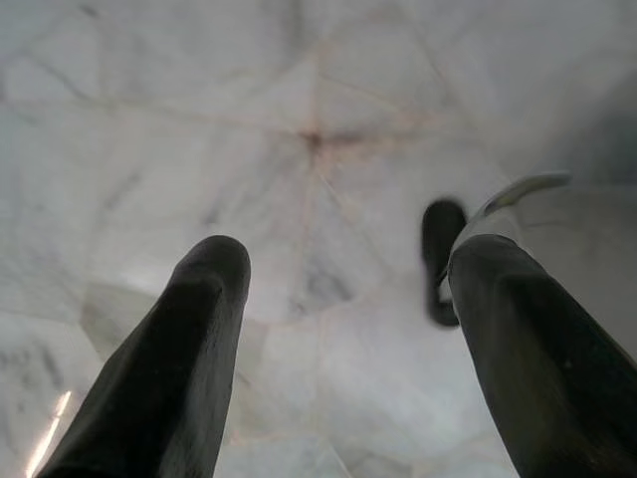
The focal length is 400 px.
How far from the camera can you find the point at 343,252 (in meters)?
0.628

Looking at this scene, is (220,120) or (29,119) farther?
(29,119)

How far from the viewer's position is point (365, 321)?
24.92 inches

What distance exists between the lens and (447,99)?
591 millimetres

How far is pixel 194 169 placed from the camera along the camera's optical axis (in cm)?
65.7

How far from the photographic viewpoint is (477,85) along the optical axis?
1.916 feet

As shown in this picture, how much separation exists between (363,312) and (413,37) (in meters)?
0.421

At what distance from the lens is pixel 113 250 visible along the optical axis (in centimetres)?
69.3

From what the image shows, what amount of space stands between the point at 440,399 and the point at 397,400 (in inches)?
2.59

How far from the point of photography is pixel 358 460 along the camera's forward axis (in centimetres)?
65.2

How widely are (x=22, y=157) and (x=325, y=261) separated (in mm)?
643

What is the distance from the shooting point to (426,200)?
1.977ft

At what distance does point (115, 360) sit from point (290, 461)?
2.304ft

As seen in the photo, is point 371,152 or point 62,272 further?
point 62,272

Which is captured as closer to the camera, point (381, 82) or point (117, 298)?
point (381, 82)

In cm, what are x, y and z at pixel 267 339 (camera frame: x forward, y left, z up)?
(65.7, 8.7, -16.1)

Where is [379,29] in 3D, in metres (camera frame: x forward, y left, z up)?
(0.600, -0.088, 0.316)

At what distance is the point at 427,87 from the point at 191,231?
1.419 ft

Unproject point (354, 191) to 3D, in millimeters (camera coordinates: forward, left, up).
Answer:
(618, -52, 75)

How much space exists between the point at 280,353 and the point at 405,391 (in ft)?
0.683

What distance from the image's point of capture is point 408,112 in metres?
0.600
